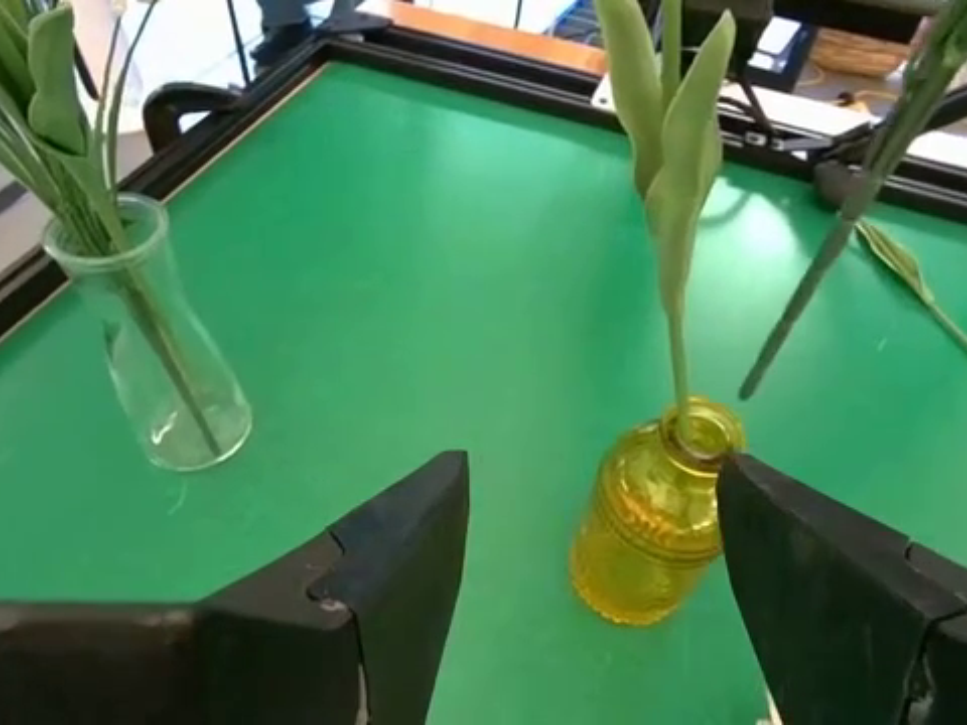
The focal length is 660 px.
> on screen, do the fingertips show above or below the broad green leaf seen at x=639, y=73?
Below.
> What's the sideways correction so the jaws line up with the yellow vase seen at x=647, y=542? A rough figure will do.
Right: 4 cm.
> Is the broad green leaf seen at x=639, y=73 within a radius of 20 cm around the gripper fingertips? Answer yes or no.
Yes.
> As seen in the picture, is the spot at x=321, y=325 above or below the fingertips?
Above.
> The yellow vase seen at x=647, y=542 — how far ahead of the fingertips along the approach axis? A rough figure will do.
12 cm.
